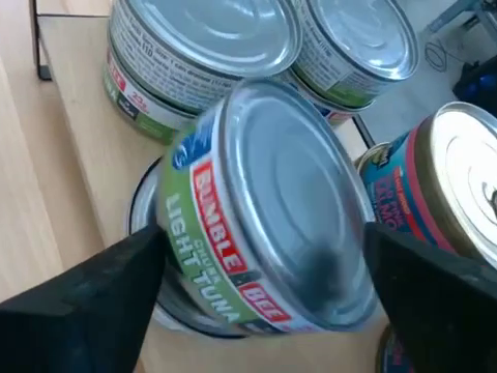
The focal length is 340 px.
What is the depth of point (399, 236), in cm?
9.2
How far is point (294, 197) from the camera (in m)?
0.101
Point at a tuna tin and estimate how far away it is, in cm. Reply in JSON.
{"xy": [264, 207], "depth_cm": 9.0}
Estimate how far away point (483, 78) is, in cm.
222.4
